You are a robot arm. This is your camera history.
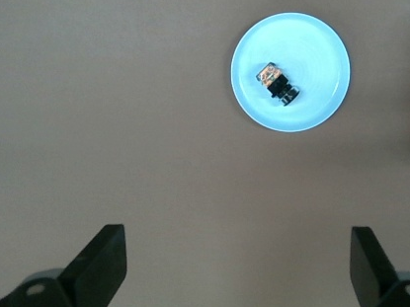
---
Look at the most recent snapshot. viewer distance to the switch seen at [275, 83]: 58.6 cm.
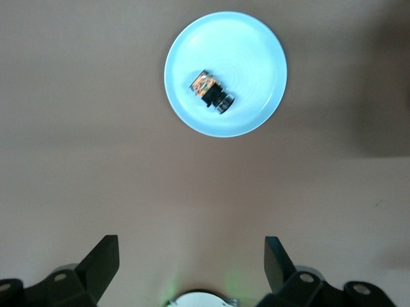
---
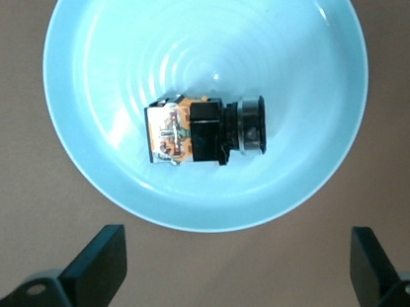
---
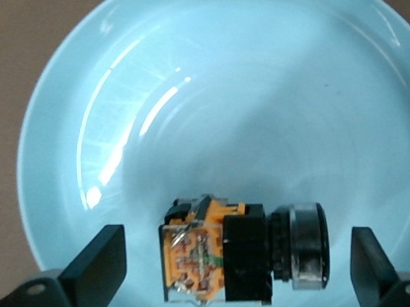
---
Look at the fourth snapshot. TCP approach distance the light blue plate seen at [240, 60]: 0.9 cm.
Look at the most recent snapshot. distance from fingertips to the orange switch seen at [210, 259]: 1.6 cm.
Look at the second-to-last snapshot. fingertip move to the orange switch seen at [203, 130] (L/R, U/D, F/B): Left 2.2 cm; up 4.3 cm; forward 5.1 cm.
